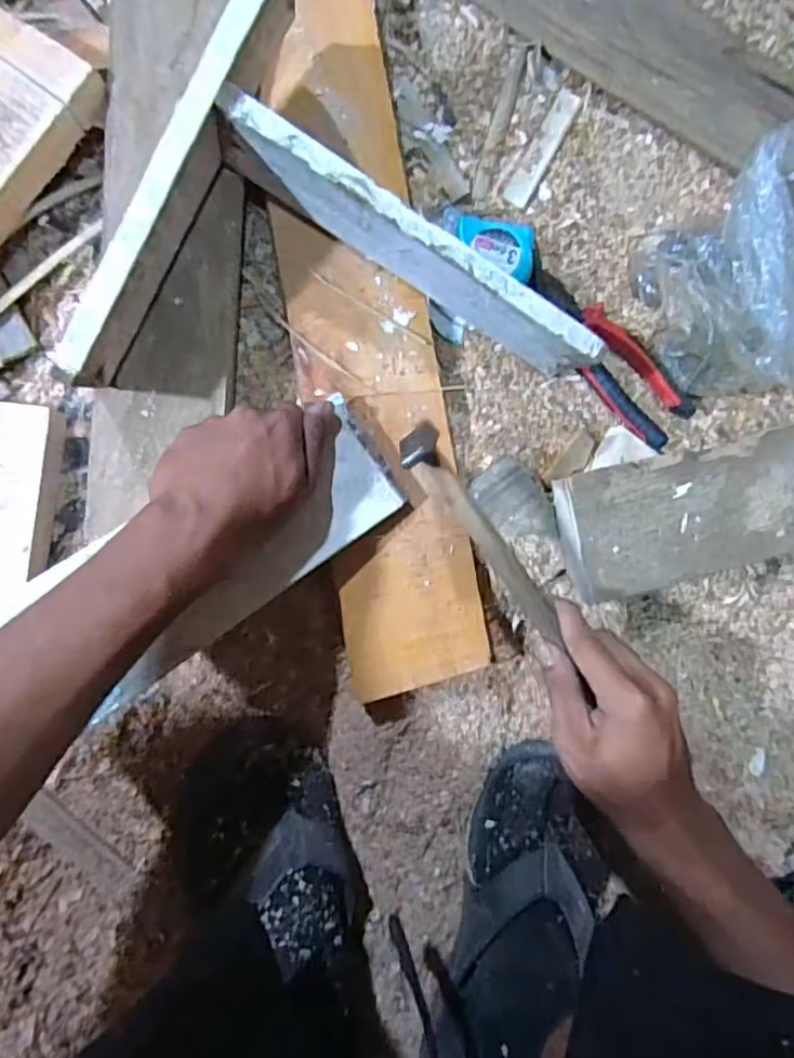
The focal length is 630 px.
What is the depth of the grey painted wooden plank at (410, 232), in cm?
40.7
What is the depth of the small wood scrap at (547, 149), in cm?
50.8
